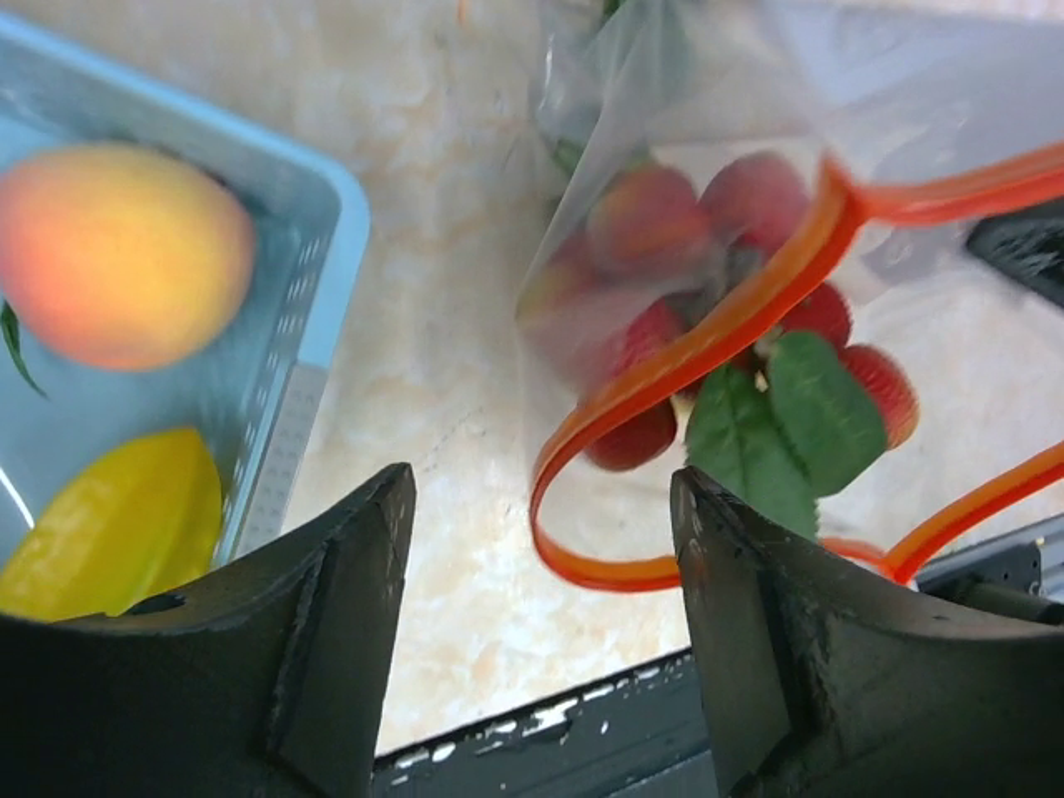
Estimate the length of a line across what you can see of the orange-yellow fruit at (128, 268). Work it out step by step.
Real size ≈ 7.2 cm
Edges: (128, 145), (128, 369)
Apparent size = 369 − 145 = 224 px
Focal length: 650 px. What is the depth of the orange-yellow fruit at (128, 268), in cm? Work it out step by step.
Depth = focal length × real size / apparent size = 650 × 7.2 / 224 = 20.9 cm
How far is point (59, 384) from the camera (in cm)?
24.4
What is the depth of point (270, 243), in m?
0.272
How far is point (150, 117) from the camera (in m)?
0.198
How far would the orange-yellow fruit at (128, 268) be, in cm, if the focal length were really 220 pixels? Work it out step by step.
Depth = focal length × real size / apparent size = 220 × 7.2 / 224 = 7.1 cm
